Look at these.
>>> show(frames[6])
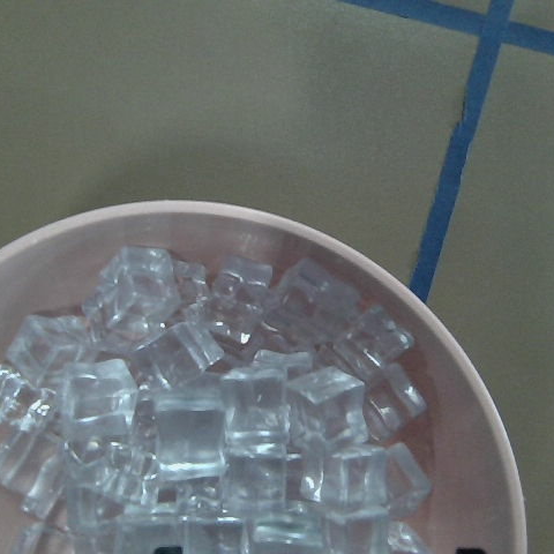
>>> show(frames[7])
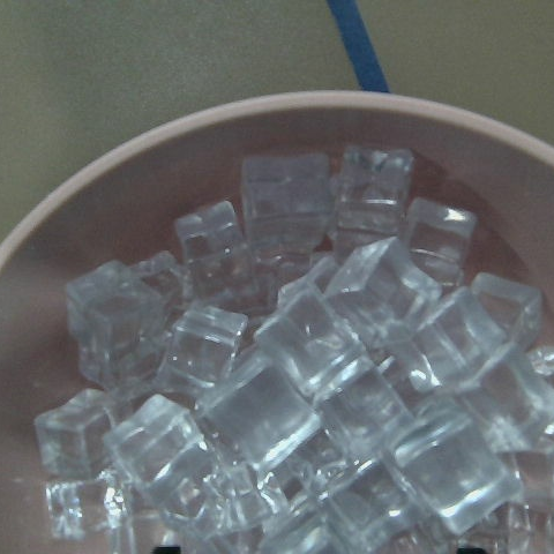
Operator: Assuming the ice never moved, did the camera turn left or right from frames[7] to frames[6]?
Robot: left
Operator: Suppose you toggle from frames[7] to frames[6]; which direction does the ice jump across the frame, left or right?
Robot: right
